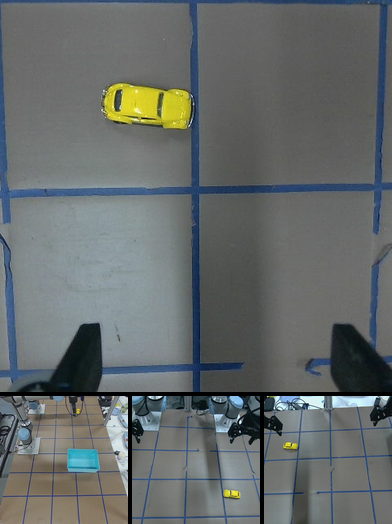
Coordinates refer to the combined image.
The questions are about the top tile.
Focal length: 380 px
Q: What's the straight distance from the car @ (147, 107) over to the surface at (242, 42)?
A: 15.1 centimeters
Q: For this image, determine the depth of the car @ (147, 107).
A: 44.6 centimeters
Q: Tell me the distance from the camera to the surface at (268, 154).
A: 49.6 centimeters
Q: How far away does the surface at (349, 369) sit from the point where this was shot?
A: 13.1 centimeters
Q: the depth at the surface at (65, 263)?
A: 48.8 centimeters
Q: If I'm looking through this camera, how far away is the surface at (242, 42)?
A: 48.2 centimeters
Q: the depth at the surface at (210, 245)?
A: 50.0 centimeters
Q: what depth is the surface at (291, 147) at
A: 49.7 centimeters
